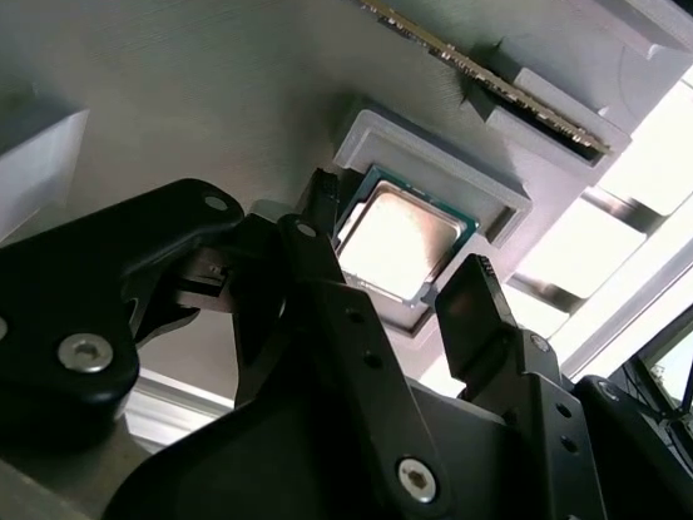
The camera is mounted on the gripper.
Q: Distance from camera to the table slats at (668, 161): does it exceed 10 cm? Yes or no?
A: Yes
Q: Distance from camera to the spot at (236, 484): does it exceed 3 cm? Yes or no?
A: Yes
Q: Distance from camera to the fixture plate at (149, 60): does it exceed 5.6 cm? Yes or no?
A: Yes
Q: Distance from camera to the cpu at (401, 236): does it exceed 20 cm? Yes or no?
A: No
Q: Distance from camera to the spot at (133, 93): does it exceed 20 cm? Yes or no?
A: No
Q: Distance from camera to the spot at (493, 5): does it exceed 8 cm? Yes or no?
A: Yes
